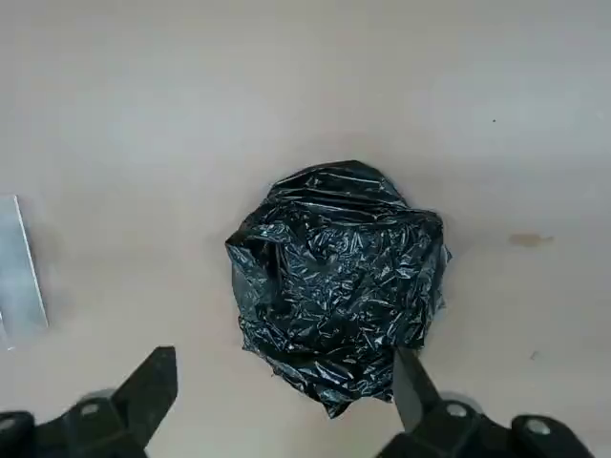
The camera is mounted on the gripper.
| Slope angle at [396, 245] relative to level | 12 degrees |
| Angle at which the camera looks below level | 78 degrees |
